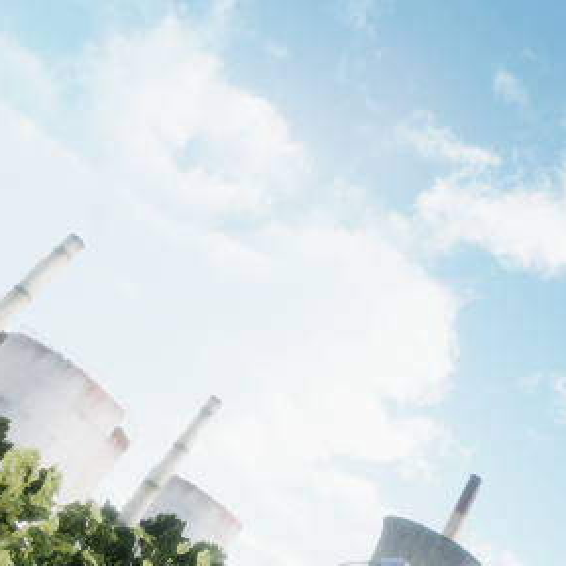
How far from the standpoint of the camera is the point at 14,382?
5550 centimetres

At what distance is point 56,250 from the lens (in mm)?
56008

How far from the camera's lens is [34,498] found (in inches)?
950

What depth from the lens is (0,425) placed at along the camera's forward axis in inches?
1003

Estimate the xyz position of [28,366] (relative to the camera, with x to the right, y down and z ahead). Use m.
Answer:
(-21.85, 7.64, 56.31)

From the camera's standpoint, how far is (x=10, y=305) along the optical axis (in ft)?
174

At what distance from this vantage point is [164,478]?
6543 centimetres

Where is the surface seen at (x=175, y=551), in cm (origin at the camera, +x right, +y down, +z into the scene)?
(-542, 1399, 3196)

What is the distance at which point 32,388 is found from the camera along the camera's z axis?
5539 centimetres

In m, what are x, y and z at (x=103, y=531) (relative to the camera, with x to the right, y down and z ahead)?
(-8.36, 11.87, 29.57)

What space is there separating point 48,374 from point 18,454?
1294 inches

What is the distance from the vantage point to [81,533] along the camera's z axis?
1162 inches

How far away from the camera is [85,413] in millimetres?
57085
